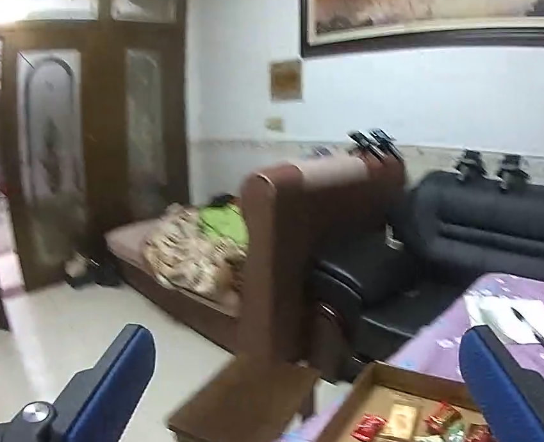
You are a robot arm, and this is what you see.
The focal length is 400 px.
**distance from camera to the point at (295, 59) (centimetres)? Just the number.**
253

**I want to know how far the point at (91, 225) is from the camera. In centimetres, please. Just the number.**
296

**For the point at (73, 39) and the point at (147, 425), how much farther from the camera is the first (centimetres)? Just the number.**
116

**What is the depth value of the point at (323, 218) (centimetres)? Just the number.**
165

